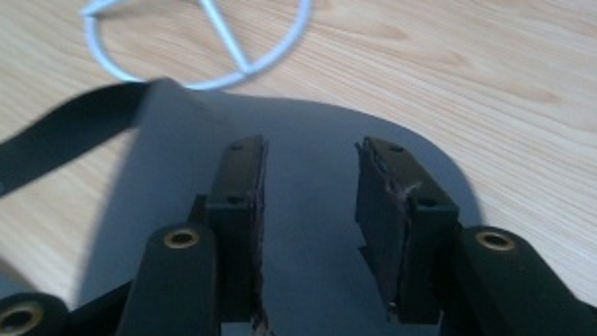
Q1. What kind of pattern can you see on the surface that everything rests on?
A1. It has a pale wood-grain pattern with wavy streaks.

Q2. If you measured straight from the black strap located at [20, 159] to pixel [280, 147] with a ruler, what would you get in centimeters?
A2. 13cm.

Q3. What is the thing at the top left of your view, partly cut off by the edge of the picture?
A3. A light blue ring with spokes

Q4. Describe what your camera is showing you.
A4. My two dark gripper fingers are open over a smooth dark grey item with a rounded edge, with a black strap to the left and a light blue spoked ring behind it, all on a pale wooden surface.

